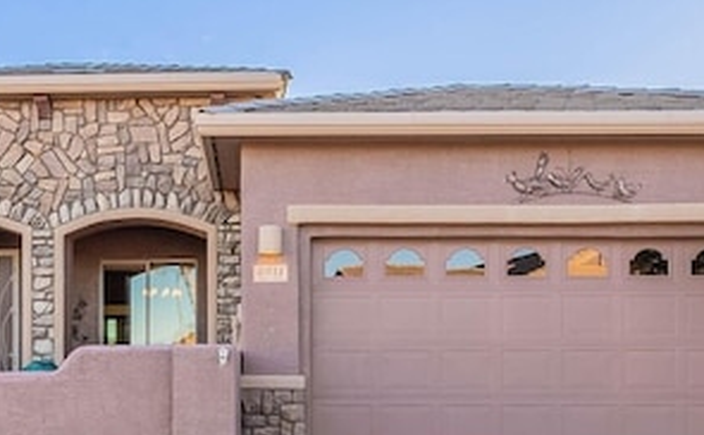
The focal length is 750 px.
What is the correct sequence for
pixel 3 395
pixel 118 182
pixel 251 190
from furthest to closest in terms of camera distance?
pixel 118 182 > pixel 251 190 > pixel 3 395

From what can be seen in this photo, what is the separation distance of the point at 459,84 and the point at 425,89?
58 centimetres

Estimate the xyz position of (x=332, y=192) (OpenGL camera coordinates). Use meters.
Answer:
(-0.22, 0.25, -7.88)

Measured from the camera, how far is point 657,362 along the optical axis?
27.1 ft

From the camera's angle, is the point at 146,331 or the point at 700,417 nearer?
the point at 700,417

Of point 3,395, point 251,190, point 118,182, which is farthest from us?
point 118,182

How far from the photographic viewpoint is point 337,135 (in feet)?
25.6

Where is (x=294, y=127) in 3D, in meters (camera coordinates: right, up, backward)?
(-0.59, 0.89, -7.65)

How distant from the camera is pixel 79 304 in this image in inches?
435

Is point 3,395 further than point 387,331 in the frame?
No

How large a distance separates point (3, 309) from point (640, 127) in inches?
347

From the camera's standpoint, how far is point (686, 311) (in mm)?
8387

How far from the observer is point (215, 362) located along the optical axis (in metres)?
5.19

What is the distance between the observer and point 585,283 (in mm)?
8300

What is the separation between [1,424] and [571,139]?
6131mm

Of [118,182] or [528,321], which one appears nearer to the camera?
[528,321]

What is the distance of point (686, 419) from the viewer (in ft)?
27.1

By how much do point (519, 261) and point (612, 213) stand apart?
3.34 feet

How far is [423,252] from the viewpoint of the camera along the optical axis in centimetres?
813

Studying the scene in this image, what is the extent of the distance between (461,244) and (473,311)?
71 centimetres

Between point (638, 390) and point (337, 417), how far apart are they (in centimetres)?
311

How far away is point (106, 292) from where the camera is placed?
37.3 feet

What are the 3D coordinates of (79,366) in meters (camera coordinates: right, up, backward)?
(-1.97, -1.08, -5.20)
